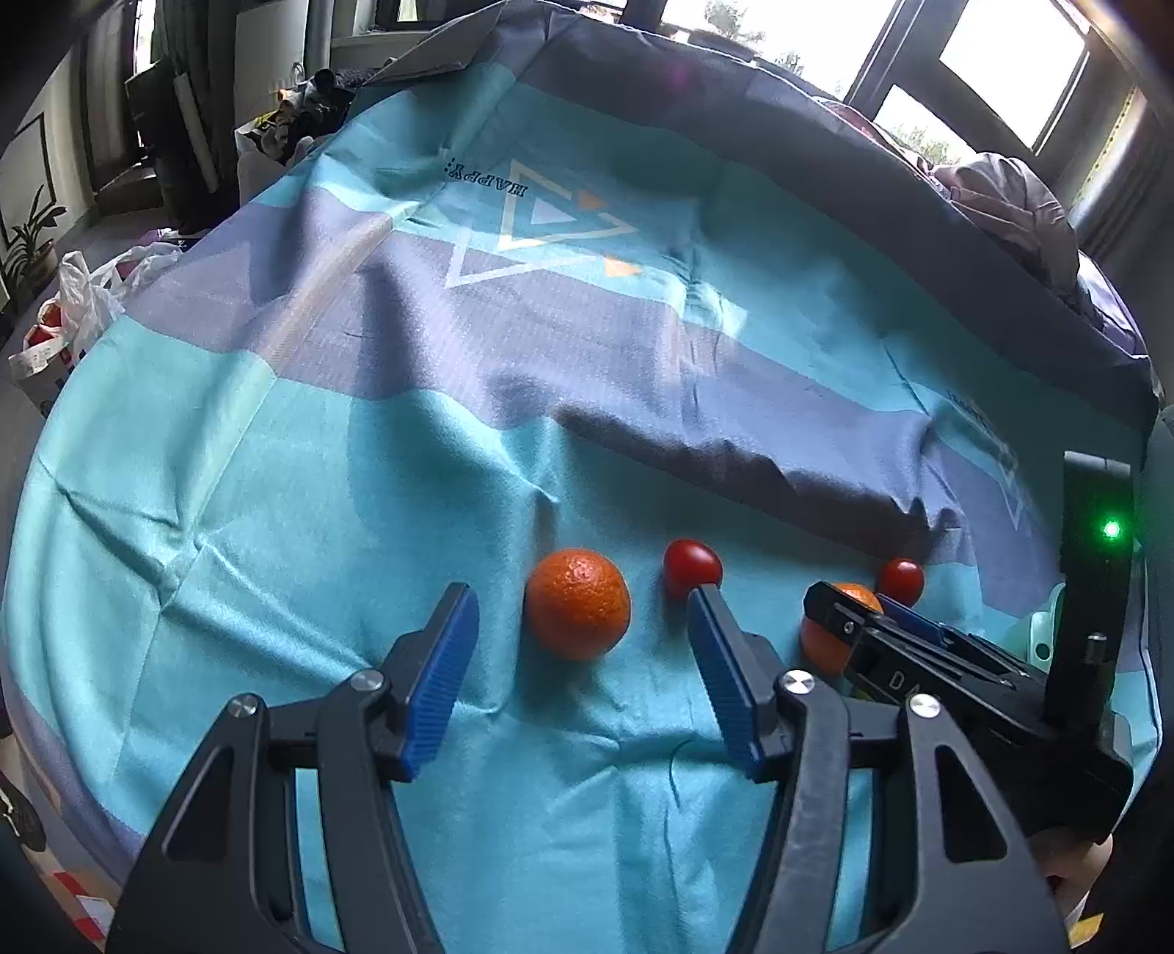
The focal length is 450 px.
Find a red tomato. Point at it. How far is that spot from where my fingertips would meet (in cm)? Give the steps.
Where the fingertips would meet: pixel (587, 597), depth ≈ 13.1 cm
Red tomato: pixel (690, 564), depth ≈ 18.4 cm
Ahead = object depth - fingertip depth = 18.4 - 13.1 = 5.3 cm
Right of the fingertips ≈ 4.3 cm
Down from the fingertips ≈ 0.1 cm
Distance = sqrt(ahead^2 + right^2 + down^2) = sqrt(5.3^2 + 4.3^2 + 0.1^2) = 6.8 cm
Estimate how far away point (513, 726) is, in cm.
14.3
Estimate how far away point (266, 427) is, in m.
0.18
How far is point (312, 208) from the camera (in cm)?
23.5
